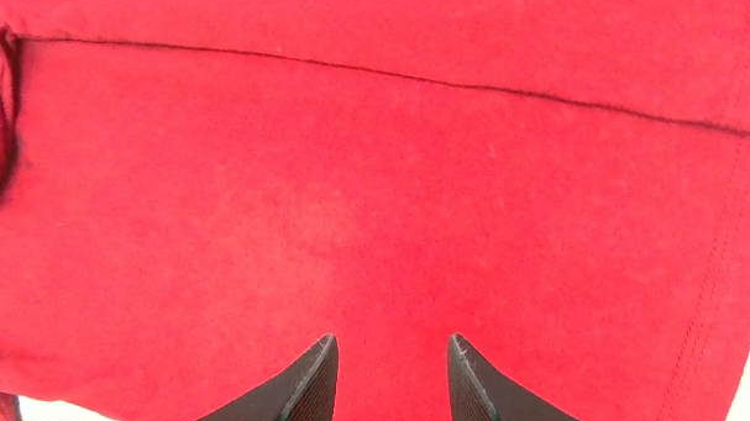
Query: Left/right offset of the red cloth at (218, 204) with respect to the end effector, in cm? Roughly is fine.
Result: 9 centimetres left
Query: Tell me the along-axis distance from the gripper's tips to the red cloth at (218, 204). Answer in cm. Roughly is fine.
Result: 12 centimetres
